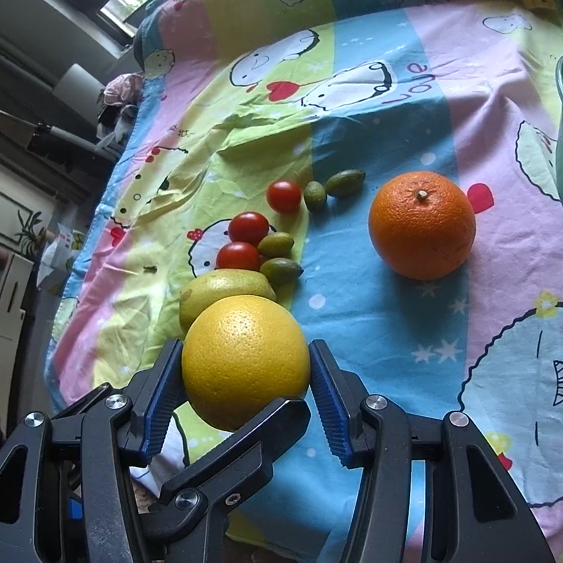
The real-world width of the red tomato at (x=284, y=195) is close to 2.8 centimeters.
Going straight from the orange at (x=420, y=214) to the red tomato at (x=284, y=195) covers 12.1 centimeters.
